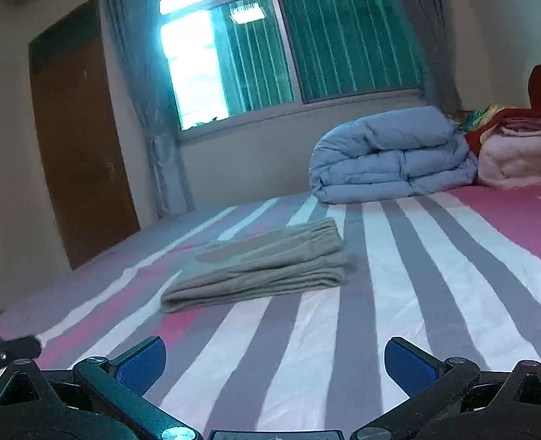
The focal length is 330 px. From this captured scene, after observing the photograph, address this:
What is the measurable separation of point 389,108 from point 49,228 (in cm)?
260.3

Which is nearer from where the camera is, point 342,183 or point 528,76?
point 342,183

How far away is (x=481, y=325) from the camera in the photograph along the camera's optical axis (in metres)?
0.274

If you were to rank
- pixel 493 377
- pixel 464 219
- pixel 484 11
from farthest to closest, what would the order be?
1. pixel 484 11
2. pixel 464 219
3. pixel 493 377

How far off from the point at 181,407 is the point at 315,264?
0.920 feet

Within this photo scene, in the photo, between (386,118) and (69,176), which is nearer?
(386,118)

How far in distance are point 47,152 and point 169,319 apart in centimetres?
247.6

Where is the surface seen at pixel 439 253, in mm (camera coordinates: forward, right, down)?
(478, 266, 47)

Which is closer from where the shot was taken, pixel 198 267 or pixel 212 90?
pixel 198 267

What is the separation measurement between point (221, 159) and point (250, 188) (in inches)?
9.75

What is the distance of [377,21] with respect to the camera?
5.601 ft

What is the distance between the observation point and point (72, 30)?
197.1 centimetres

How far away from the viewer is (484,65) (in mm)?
1540

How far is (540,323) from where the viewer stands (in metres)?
0.242

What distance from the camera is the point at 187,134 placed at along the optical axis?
1985mm

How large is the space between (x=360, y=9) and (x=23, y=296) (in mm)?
3004

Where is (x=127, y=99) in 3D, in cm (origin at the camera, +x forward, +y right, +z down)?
(199.3, -95.0, -82.7)

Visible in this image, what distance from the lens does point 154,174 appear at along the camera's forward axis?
6.269ft

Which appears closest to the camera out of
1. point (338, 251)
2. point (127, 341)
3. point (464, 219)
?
point (127, 341)

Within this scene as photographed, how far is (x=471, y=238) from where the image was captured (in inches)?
19.95

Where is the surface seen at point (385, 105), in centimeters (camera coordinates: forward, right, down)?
(174.0, 63.8, -66.1)

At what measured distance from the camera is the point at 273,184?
6.290 ft

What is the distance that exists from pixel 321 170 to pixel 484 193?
499mm
